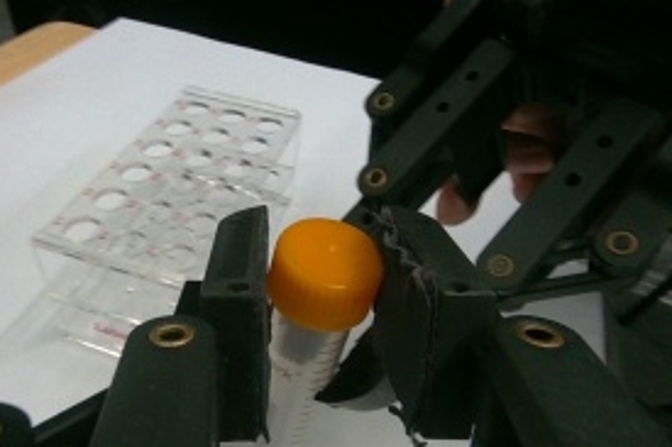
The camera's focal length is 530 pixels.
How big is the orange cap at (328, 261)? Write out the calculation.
True size ≈ 2.0 cm
Edges: (307, 327), (342, 222)
Size in the image = √((342 − 307)² + (327 − 222)²) = 111 px
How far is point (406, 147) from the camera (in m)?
0.131
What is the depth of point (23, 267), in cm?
31.6
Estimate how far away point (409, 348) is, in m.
0.078
